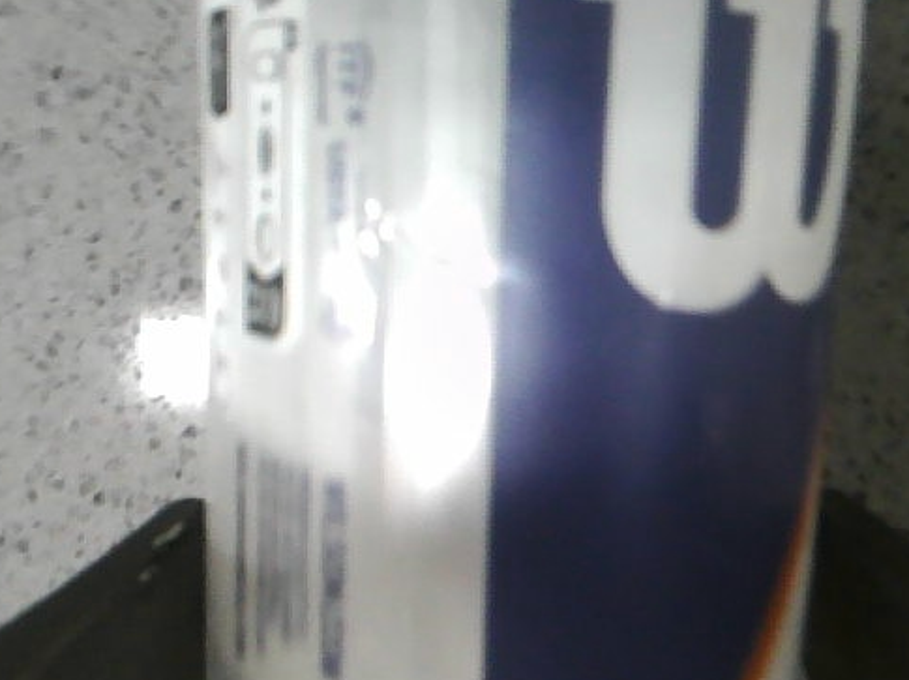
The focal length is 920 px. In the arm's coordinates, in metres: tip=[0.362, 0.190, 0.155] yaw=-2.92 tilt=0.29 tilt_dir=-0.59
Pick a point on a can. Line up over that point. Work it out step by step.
Can: at (531, 126)
Going straight down, the gripper lands at: (528, 565)
Gap right in the picture ≈ 0.010 m
Gap up in the picture ≈ 0.052 m
Picture right, in the arm's axes = (cos(yaw), sin(yaw)) = (cos(-2.92), sin(-2.92)) = (-0.976, -0.220)
Picture up, in the arm's axes = (-sin(yaw), cos(yaw)) = (0.220, -0.976)
Move = gap right × picture right + gap up × picture up = 0.010 × (-0.976, -0.220) + 0.052 × (0.220, -0.976) = (0.002, -0.053) m
New position = tip + move = (0.362, 0.190) + (0.002, -0.053) = (0.364, 0.137) m
Length of the move = √(0.002² + (-0.053)²) = 0.053 m
Lined up before moving (within 0.02 m)? 0.053 ≥ 0.02, so no
